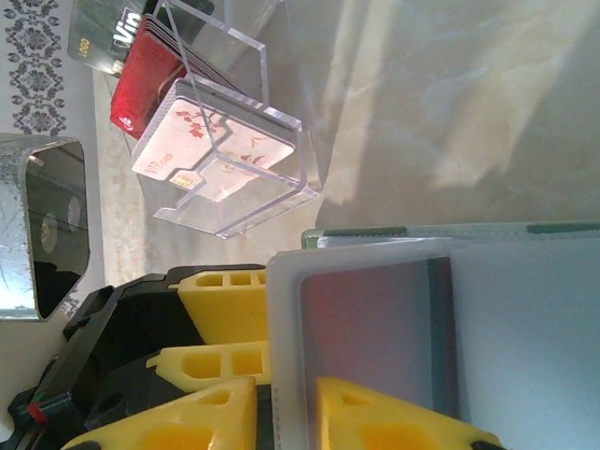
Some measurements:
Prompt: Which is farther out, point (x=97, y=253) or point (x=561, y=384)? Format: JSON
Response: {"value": "point (x=97, y=253)"}

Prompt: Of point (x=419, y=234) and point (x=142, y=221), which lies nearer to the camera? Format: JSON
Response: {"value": "point (x=419, y=234)"}

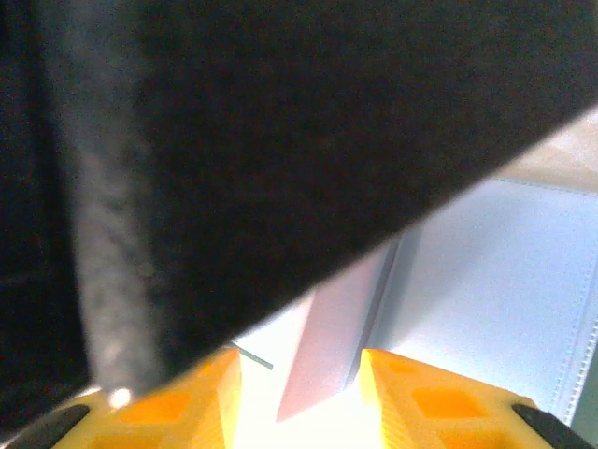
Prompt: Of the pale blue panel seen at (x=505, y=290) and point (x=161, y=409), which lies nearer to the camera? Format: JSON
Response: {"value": "point (x=161, y=409)"}

